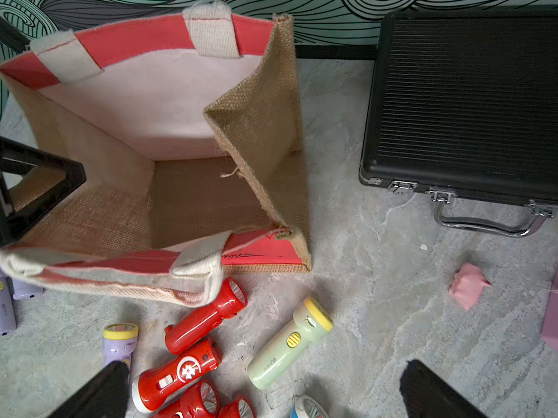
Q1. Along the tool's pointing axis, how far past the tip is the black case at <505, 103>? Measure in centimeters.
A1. Around 27.3 cm to go.

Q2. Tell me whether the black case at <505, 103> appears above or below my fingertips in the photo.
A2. In the photo, the black case at <505, 103> is above the fingertips.

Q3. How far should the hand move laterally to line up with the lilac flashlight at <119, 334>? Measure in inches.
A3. Roughly 7.6 in to the left for the lilac flashlight at <119, 334>.

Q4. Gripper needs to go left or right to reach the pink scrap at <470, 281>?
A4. Pretty sure it's right.

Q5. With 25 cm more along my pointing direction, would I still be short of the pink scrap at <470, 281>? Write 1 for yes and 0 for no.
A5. 0

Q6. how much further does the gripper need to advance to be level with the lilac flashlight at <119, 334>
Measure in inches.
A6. Still 8.3 in.

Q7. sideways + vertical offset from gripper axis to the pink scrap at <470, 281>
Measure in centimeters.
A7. To center the pink scrap at <470, 281> on the tool axis, the gripper moves 24.3 cm to the right and 11.2 cm down.

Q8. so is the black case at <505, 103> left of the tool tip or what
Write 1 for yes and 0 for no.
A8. 0

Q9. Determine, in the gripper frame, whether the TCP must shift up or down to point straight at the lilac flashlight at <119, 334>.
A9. In the end effector's frame, the vertical direction toward the lilac flashlight at <119, 334> is down.

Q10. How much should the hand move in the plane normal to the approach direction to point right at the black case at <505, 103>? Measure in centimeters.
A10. To center the black case at <505, 103> on the tool axis, the gripper moves 27.9 cm to the right and 6.0 cm up.

